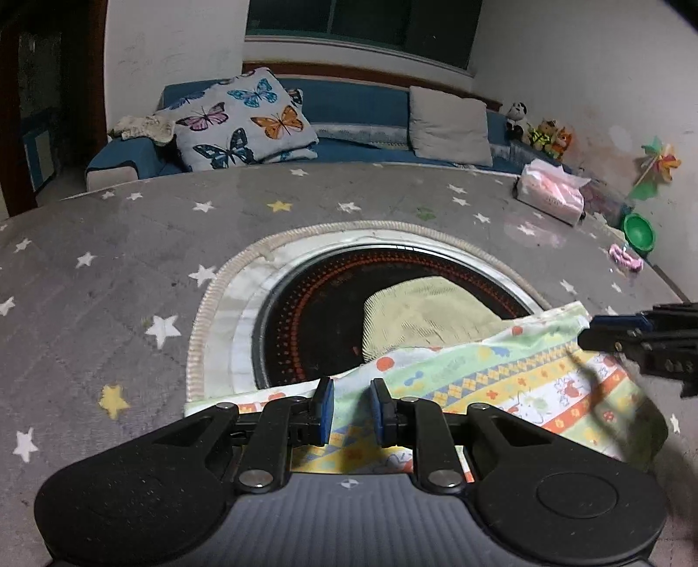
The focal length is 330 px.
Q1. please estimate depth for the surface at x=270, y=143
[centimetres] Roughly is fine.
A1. I'd say 122 cm.

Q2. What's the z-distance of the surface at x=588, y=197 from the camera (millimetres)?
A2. Estimated at 1507 mm.

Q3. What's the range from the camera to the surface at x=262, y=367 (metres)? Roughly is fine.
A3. 0.19 m, roughly.

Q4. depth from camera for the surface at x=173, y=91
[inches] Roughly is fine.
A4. Around 46 in.

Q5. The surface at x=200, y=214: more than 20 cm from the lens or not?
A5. Yep.

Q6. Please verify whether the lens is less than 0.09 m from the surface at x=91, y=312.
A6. Nope.

